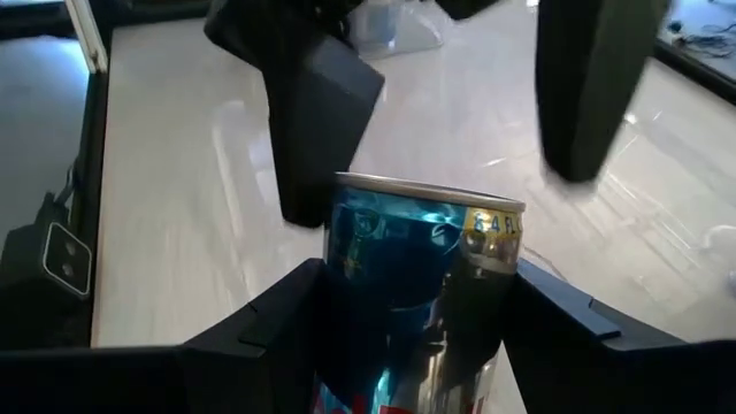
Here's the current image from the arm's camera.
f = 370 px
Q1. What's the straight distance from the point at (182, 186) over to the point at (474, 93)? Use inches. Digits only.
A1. 13.7

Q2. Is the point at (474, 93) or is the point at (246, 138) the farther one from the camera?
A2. point at (474, 93)

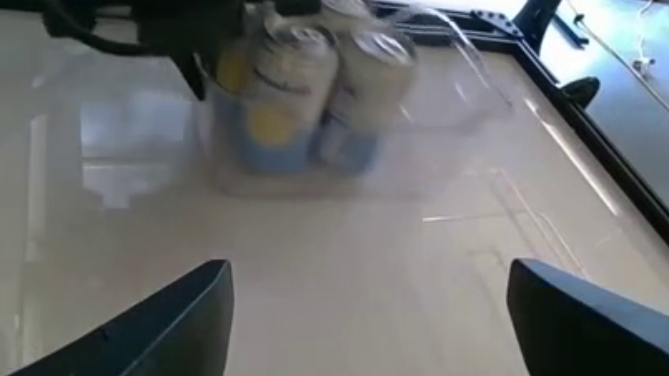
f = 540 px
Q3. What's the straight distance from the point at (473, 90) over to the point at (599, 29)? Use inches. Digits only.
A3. 131.0

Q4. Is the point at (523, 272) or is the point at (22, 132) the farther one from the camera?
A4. point at (22, 132)

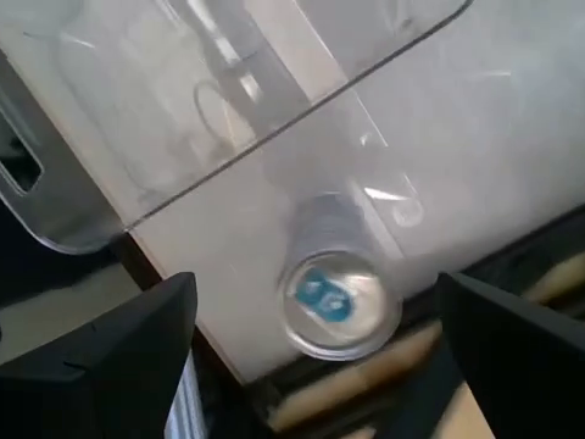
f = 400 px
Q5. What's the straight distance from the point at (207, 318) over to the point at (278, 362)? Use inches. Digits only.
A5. 2.8

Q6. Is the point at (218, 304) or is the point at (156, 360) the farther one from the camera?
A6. point at (218, 304)

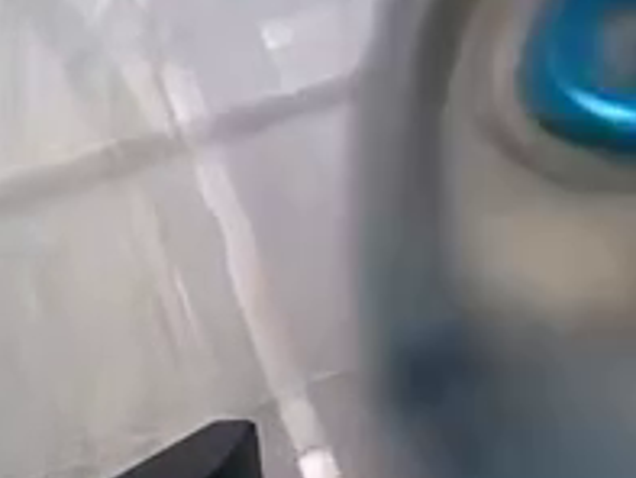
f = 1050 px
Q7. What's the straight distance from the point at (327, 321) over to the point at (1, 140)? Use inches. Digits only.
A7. 3.4

